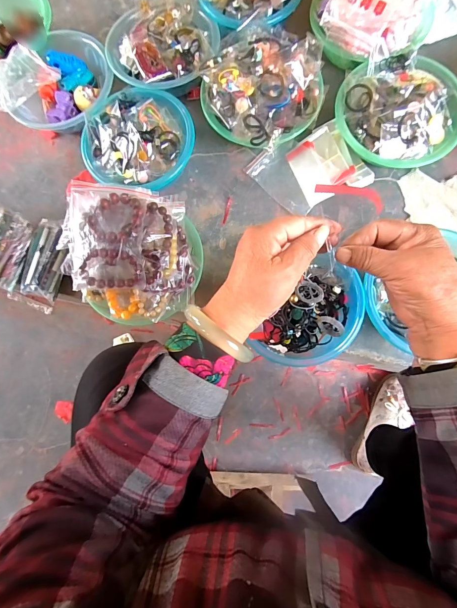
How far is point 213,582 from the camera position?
7.75 inches

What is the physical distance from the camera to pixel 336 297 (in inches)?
21.73

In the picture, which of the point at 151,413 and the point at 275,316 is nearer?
the point at 151,413

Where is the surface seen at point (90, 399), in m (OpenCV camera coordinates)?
(-0.144, 0.100, 0.317)

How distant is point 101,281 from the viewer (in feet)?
1.570

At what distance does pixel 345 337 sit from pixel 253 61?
546 millimetres

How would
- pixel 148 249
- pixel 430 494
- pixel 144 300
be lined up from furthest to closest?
pixel 144 300 → pixel 148 249 → pixel 430 494

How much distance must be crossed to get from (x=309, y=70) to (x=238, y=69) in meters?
0.135

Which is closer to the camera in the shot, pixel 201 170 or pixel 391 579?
pixel 391 579

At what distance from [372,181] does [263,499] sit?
1.979 ft

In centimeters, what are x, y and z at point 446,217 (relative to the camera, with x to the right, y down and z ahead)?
(43.8, -17.3, 60.9)

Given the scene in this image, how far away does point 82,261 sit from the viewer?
0.475m

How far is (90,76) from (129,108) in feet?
0.582

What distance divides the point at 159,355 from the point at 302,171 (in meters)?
0.539

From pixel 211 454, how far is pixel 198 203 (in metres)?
0.589

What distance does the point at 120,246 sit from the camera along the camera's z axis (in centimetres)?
45.9

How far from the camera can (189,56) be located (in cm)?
62.6

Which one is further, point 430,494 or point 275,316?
point 275,316

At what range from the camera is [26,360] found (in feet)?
2.708

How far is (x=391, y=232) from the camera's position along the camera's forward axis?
264mm

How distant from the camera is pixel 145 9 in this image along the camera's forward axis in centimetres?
65.7

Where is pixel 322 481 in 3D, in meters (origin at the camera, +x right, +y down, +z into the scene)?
(0.224, 0.424, 0.714)

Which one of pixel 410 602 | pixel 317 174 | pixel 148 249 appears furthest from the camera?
pixel 317 174
